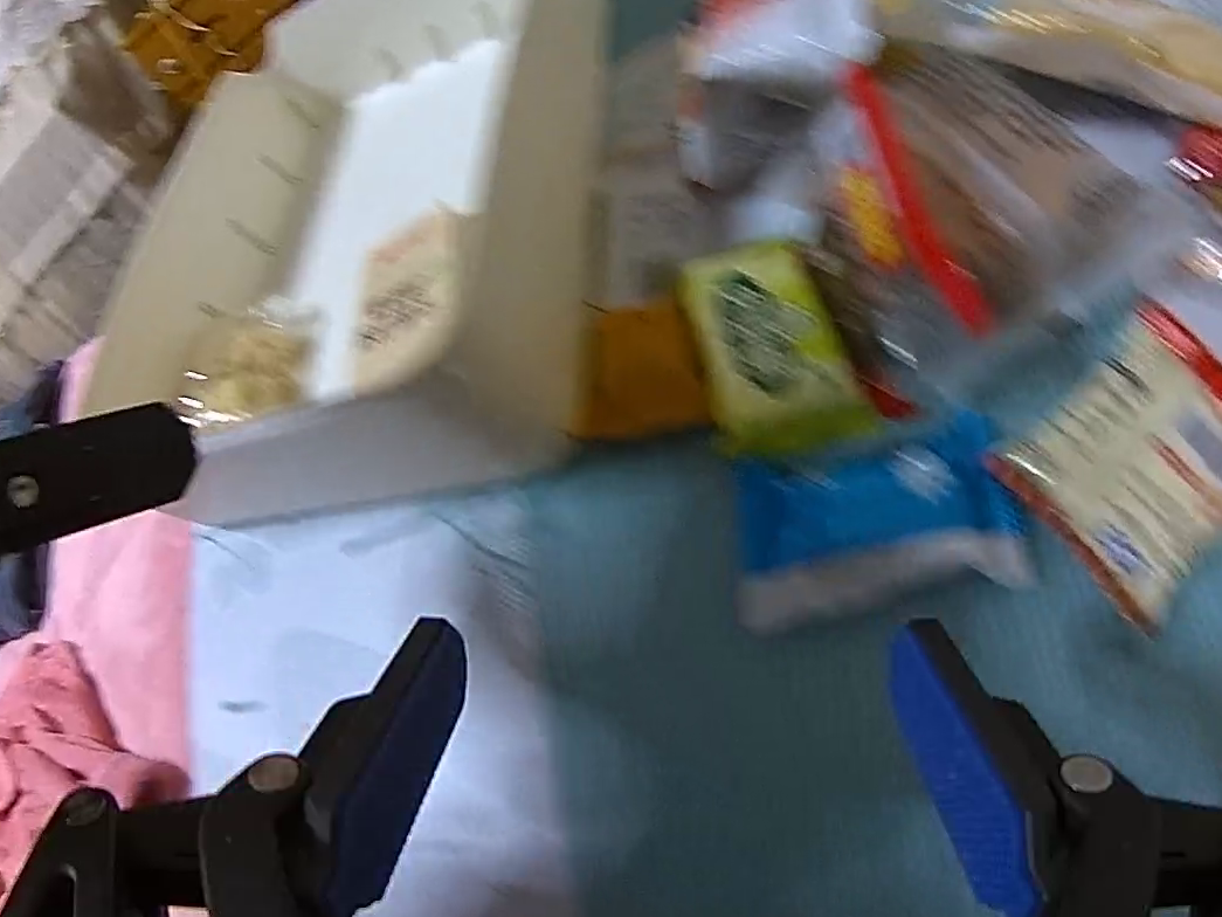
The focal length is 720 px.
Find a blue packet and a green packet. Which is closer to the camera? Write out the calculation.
Blue packet: at (861, 533), depth ≈ 18.8 cm
Green packet: at (770, 333), depth ≈ 21.8 cm
Comparison: 18.8 < 21.8
Closer to the camera: blue packet
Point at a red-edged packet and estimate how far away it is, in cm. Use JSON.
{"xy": [1143, 463], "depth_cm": 17.2}
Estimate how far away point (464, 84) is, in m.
0.381
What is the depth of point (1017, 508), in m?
0.188
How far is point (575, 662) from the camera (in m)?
0.220
